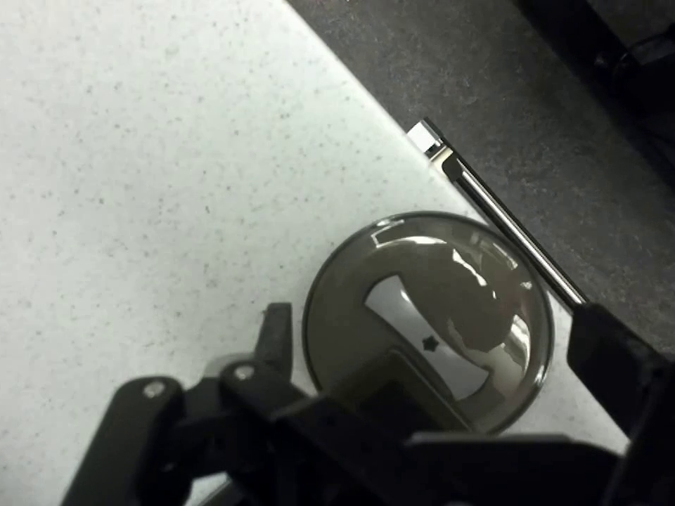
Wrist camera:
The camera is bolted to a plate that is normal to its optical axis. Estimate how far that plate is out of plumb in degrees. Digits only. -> 80
